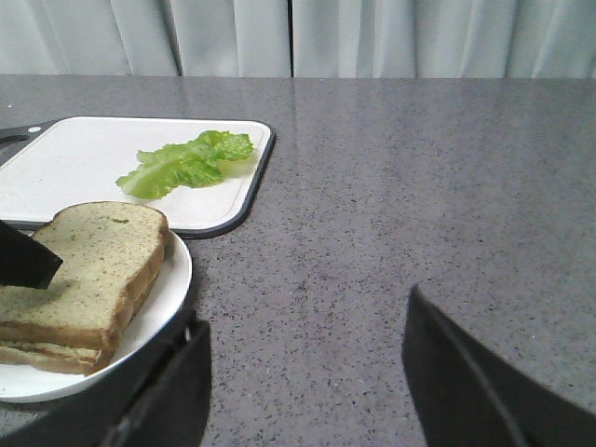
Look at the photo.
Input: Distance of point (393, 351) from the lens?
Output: about 12.6 in
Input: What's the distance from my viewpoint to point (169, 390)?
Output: about 3.4 in
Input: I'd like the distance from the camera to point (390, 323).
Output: about 13.4 in
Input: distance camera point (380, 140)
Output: about 23.0 in
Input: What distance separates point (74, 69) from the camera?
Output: about 32.3 in
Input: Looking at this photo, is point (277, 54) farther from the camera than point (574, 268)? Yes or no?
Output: yes
